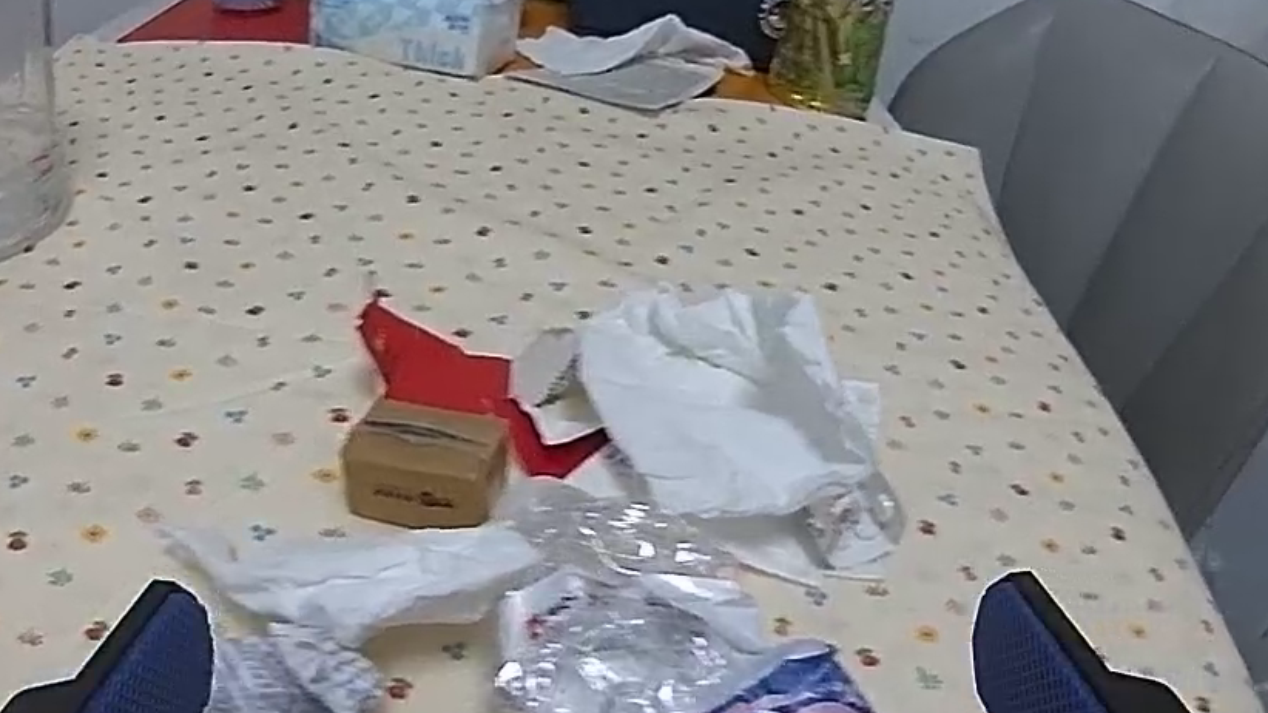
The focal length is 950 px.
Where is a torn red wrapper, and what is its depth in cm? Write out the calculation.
Pixel: (420, 366)
Edge pixels: (358, 328), (591, 456)
Size in pixels = sqrt((591 - 358)^2 + (456 - 328)^2) = 266 px
Actual size ≈ 9.3 cm
Distance from the camera = focal length * actual size / size in pixels = 950 * 9.3 / 266 = 33.2 cm
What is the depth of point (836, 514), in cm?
29.3
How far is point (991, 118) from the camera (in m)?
0.823
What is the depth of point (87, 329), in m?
0.351
